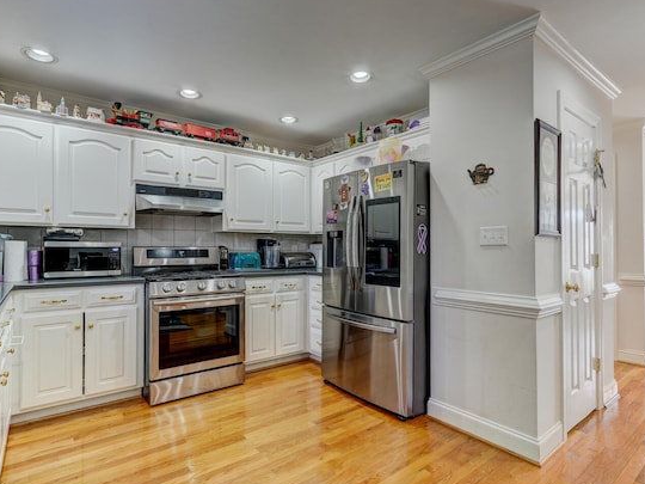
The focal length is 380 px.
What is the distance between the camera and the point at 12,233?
285cm

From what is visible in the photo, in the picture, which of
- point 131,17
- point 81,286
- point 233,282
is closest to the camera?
point 131,17

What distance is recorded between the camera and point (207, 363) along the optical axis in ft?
10.1

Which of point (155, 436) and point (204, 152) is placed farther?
point (204, 152)

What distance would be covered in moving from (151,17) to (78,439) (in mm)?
2537

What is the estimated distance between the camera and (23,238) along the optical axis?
2.89 m

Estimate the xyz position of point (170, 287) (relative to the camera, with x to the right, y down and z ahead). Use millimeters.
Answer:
(-1185, 353, 2890)

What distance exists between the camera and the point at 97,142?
9.65 feet

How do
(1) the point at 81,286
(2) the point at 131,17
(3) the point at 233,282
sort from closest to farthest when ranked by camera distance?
(2) the point at 131,17
(1) the point at 81,286
(3) the point at 233,282

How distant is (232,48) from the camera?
2.40 metres

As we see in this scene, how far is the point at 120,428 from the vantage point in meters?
2.44

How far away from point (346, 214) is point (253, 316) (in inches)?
51.0

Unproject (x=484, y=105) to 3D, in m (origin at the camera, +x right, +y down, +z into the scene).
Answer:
(1.01, -0.85, 2.39)

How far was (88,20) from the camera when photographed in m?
2.06

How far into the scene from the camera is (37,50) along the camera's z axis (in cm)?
237

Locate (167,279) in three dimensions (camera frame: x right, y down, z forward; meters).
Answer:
(-1.20, 0.29, 2.89)

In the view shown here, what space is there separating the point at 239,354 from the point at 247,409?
22.8 inches

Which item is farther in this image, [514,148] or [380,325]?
[380,325]

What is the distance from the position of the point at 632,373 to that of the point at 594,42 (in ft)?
9.86

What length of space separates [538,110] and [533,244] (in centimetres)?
77

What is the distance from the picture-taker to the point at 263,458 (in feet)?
6.98

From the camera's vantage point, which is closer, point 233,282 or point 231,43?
point 231,43

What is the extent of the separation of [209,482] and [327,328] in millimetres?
1575
